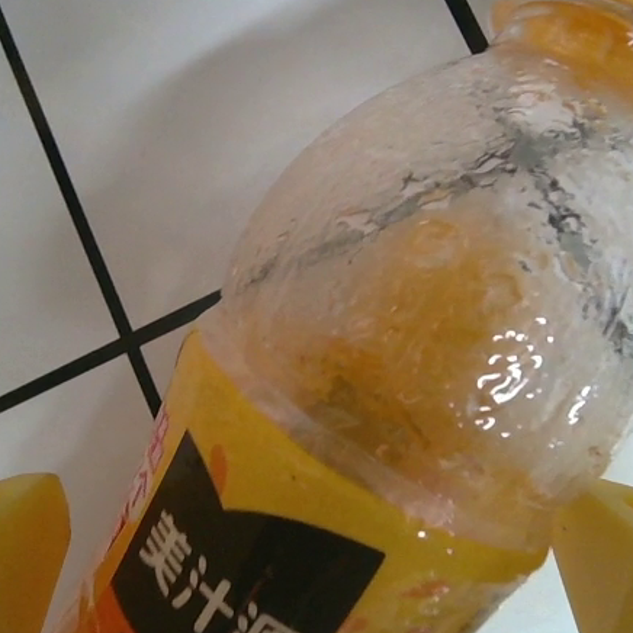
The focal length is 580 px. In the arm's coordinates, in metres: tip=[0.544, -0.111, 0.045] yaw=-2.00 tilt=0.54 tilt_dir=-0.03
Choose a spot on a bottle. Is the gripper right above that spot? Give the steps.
Bottle: pixel (405, 510)
Where the gripper would land: (309, 504)
Error right in the picture ≈ 0.016 m
Error up in the picture ≈ 0.010 m
Picture right, in the arm's axes = (cos(yaw), sin(yaw)) = (cos(-2.00), sin(-2.00)) = (-0.416, -0.909)
Picture up, in the arm's axes = (-sin(yaw), cos(yaw)) = (0.909, -0.416)
Move = error right × picture right + error up × picture up = 0.016 × (-0.416, -0.909) + 0.010 × (0.909, -0.416) = (0.002, -0.019) m
Goal = tip + move = (0.544, -0.111) + (0.002, -0.019) = (0.546, -0.130) m
Length of the move = √(0.002² + (-0.019)²) = 0.019 m
Lined up (within 0.02 m)? 0.019 < 0.02, so yes
